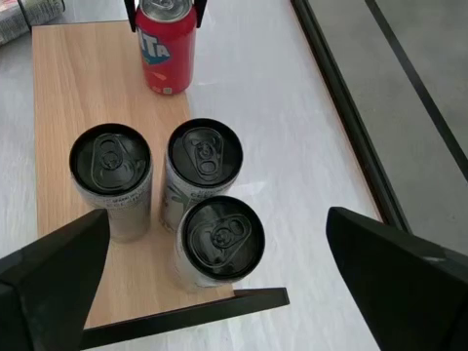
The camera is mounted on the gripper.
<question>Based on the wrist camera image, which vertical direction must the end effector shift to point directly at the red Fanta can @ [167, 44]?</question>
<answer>Up.</answer>
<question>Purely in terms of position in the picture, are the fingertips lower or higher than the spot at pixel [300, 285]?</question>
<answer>Higher.</answer>
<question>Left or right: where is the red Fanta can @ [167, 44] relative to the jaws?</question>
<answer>Left.</answer>
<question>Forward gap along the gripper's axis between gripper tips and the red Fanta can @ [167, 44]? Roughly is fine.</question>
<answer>Around 26 centimeters.</answer>
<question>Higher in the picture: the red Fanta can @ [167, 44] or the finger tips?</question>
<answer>The red Fanta can @ [167, 44].</answer>
